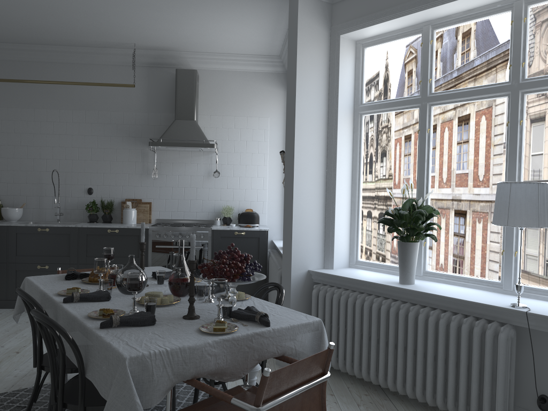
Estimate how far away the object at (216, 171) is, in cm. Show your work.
Edges: (217, 154), (216, 178)
Physical size ≈ 32.3 cm
Size in the image = sqrt((217 - 216)^2 + (178 - 154)^2) = 24 px
Focal length ≈ 470 px
Distance = focal length * physical size / size in the image = 470 * 32.3 / 24 = 632.5 cm
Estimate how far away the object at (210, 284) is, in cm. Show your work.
Edges: (208, 276), (209, 302)
Physical size ≈ 15.5 cm
Size in the image = sqrt((209 - 208)^2 + (302 - 276)^2) = 26 px
Distance = focal length * physical size / size in the image = 470 * 15.5 / 26 = 280.2 cm
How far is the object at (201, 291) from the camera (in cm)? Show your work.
Edges: (201, 282), (199, 300)
Physical size ≈ 11.0 cm
Size in the image = sqrt((201 - 199)^2 + (300 - 282)^2) = 18 px
Distance = focal length * physical size / size in the image = 470 * 11.0 / 18 = 287.2 cm
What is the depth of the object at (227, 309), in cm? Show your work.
Edges: (226, 298), (227, 318)
Physical size ≈ 10.4 cm
Size in the image = sqrt((227 - 226)^2 + (318 - 298)^2) = 20 px
Distance = focal length * physical size / size in the image = 470 * 10.4 / 20 = 244.4 cm
